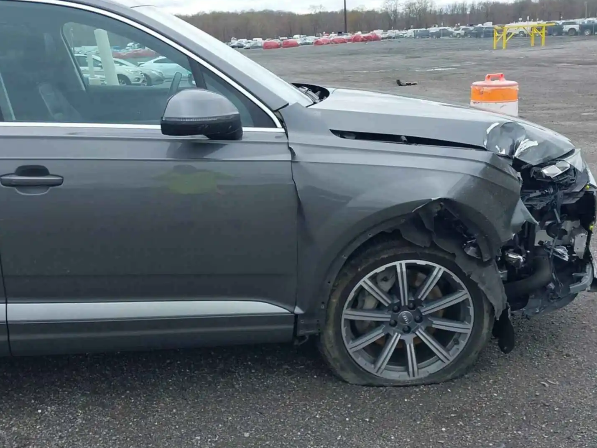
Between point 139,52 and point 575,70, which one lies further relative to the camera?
point 575,70

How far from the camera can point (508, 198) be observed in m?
3.06

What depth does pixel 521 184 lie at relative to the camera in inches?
128

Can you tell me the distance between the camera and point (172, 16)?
127 inches

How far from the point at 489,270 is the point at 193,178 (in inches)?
57.8

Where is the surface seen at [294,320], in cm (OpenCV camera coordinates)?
(-2, 44, 299)

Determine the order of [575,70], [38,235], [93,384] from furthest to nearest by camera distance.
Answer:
[575,70] → [93,384] → [38,235]

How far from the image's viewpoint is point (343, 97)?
144 inches

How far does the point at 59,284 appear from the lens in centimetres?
277

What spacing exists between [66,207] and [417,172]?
1.50 meters

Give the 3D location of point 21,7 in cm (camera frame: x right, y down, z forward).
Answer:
(-119, -93, 272)

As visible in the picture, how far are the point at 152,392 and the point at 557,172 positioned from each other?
2306 millimetres

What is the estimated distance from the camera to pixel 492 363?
3.44m

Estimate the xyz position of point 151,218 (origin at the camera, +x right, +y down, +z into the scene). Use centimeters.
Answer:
(-62, -2, 272)

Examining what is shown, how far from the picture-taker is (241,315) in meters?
2.93

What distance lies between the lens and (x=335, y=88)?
4303 millimetres

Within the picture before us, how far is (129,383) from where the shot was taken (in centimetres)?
321

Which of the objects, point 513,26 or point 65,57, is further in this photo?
point 513,26

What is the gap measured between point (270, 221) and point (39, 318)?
1.09m

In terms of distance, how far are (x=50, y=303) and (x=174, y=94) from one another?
1.06m

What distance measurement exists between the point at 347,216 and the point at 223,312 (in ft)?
2.29

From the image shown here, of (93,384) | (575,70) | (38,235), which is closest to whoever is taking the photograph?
(38,235)
